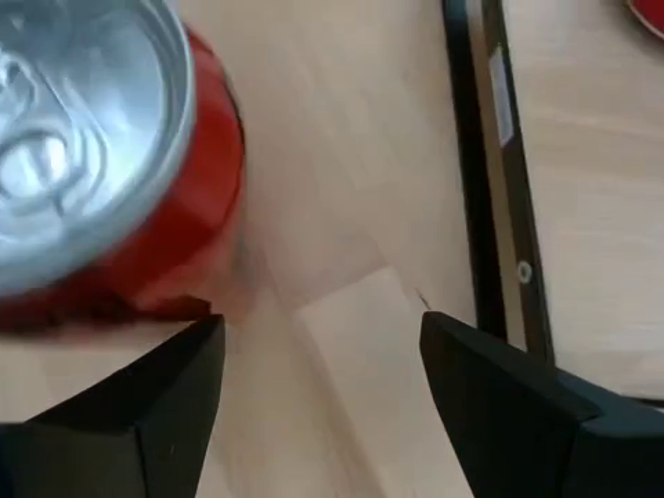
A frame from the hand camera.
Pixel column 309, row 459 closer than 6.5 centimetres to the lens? no
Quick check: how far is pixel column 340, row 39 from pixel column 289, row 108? 43 millimetres
